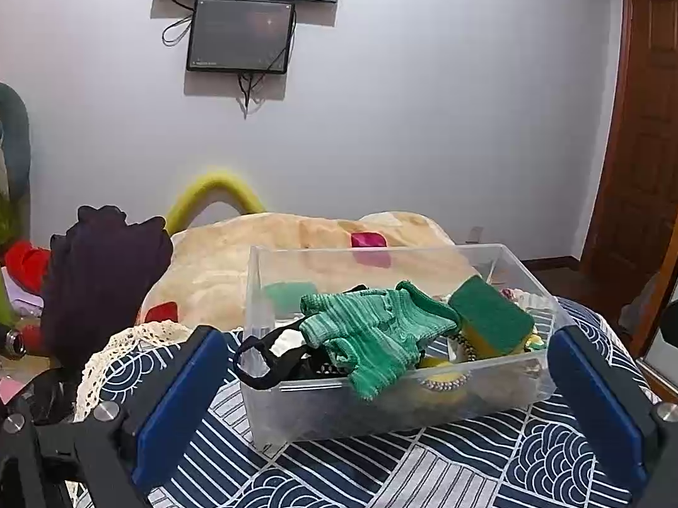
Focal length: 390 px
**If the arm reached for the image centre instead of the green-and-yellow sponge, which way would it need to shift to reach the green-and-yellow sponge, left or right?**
right

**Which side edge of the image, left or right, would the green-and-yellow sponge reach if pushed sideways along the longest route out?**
left

